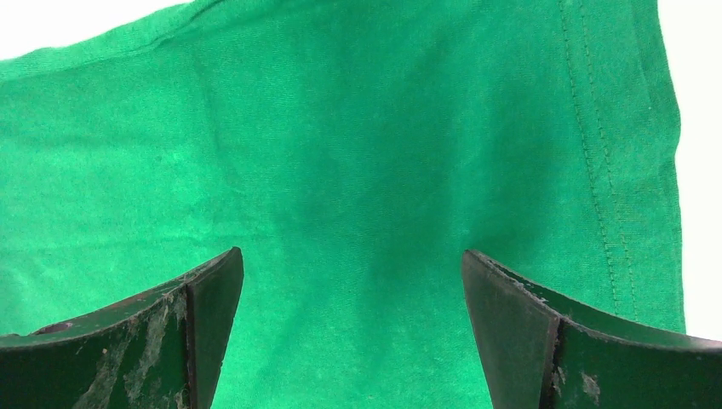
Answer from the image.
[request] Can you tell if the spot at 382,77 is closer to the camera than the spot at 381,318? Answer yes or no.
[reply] Yes
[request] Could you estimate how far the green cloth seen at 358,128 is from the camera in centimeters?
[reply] 15.3
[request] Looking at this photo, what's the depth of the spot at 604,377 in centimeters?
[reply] 6.4
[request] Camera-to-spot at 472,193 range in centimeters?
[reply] 14.6
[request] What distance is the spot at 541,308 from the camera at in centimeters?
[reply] 8.7
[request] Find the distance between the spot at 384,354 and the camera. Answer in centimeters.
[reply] 17.5
